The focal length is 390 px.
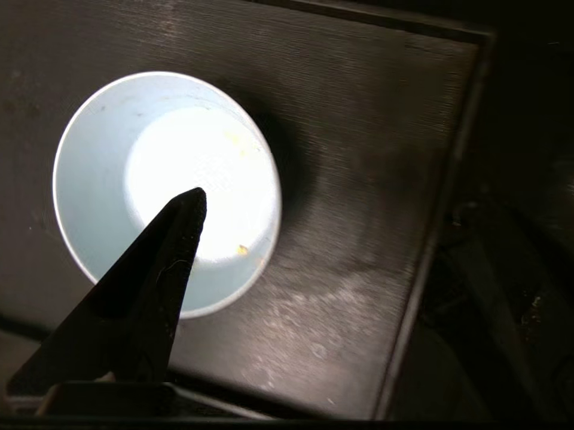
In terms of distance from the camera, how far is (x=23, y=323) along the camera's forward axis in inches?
11.29

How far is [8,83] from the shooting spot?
0.874 feet

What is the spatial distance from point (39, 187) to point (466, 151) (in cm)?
27.5

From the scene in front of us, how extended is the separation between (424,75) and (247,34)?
0.104 meters

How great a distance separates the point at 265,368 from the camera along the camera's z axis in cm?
25.1

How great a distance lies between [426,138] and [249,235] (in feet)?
0.389

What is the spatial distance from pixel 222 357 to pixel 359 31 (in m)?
0.217

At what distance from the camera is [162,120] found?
233 mm

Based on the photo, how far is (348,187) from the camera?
0.738 feet

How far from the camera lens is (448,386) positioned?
0.232 m

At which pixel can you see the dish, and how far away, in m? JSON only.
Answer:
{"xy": [105, 178], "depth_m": 0.234}

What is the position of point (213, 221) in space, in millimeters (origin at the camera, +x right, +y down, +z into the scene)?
(-46, 4, 244)

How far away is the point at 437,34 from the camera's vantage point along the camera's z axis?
0.664 ft

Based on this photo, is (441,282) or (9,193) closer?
(441,282)

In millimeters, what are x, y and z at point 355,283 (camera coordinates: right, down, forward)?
(41, 42, 231)

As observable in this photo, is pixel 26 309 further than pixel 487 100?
Yes

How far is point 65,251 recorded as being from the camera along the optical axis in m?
0.272
